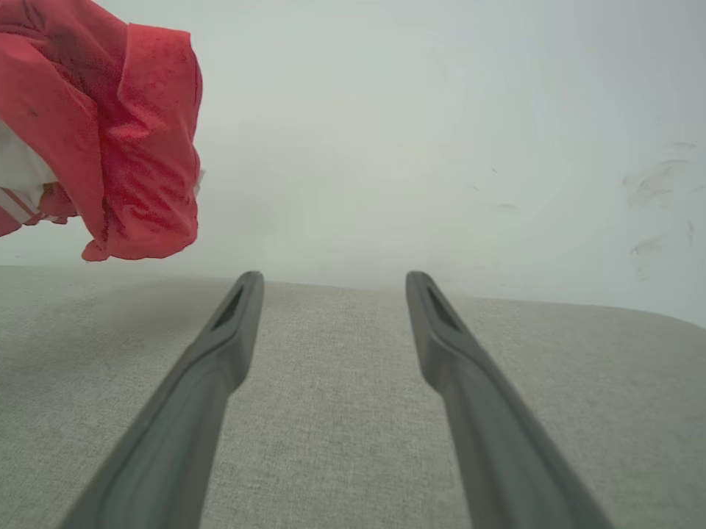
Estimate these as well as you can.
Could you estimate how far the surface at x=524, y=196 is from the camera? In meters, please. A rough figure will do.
~0.53 meters
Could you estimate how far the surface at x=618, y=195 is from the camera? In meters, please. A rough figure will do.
~0.51 meters
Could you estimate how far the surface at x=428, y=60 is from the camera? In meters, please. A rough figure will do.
~0.47 meters
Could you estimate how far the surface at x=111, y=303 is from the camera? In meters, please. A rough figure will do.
~0.38 meters
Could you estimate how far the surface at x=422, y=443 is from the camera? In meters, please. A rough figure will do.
~0.24 meters
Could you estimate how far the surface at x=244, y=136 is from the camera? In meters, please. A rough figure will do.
~0.53 meters
